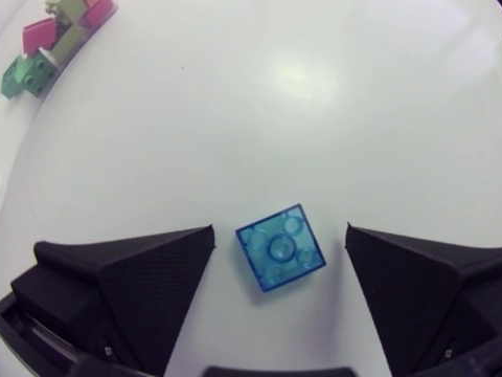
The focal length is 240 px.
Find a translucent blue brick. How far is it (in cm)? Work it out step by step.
Location: (280, 248)
Endpoints: (249, 262), (313, 234)
Apparent size = √((313 − 249)² + (262 − 234)²) = 70 px
Real size ≈ 3.1 cm
Distance = focal length × real size / apparent size = 240 × 3.1 / 70 = 10.6 cm
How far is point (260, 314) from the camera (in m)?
0.109
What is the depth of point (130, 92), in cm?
12.7
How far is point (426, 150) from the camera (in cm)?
13.9
